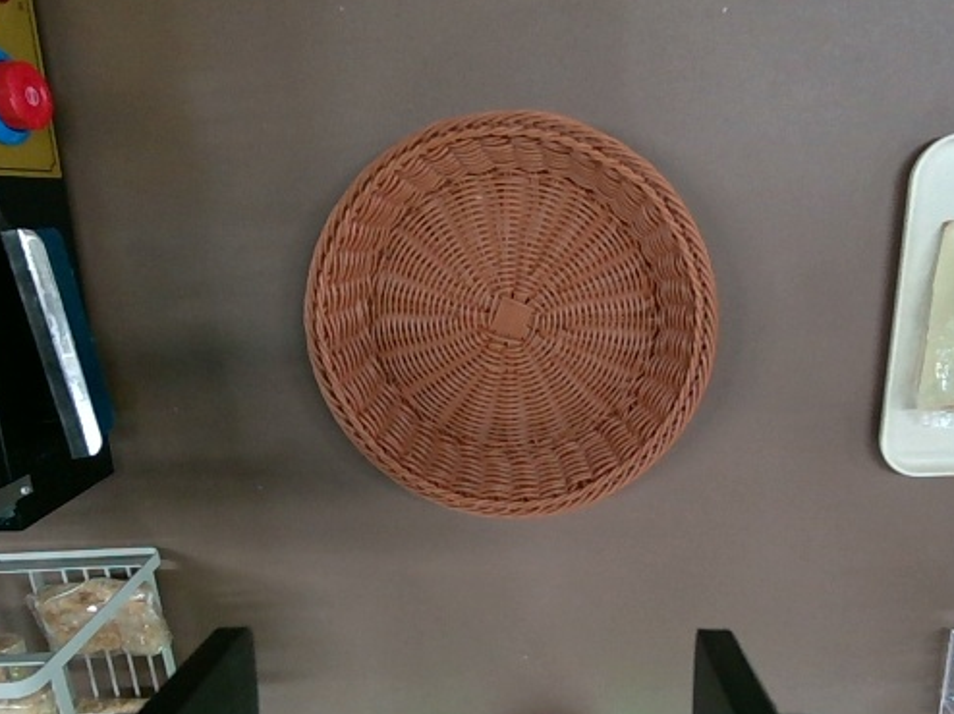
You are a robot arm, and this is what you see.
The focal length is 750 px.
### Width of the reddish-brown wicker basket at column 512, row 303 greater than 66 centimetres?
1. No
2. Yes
1.

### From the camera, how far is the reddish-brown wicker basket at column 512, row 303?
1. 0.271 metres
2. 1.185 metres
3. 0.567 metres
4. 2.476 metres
3.

